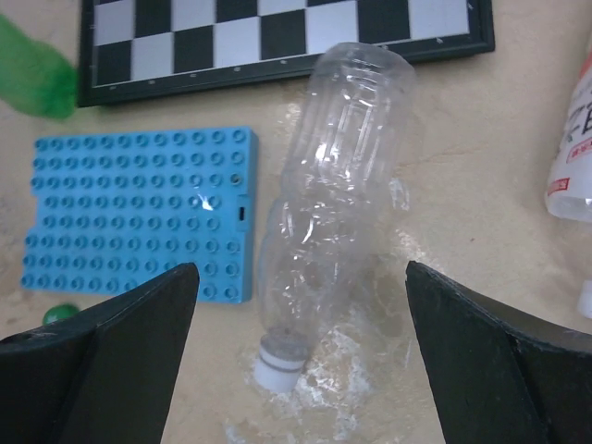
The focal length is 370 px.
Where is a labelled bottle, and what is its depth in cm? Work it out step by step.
Location: (342, 157)
Edges: (274, 390), (378, 48)
Apparent span = sqrt((378 - 274)**2 + (390 - 48)**2) = 357 px
Real span ~ 21.3 cm
Distance = focal length * real span / apparent span = 370 * 21.3 / 357 = 22.1 cm
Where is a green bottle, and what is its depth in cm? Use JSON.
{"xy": [38, 78], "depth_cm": 27.7}
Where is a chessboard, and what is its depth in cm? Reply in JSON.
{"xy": [144, 48], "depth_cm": 28.5}
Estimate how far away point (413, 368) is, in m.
0.240
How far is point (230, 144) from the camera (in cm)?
26.3
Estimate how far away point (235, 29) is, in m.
0.269
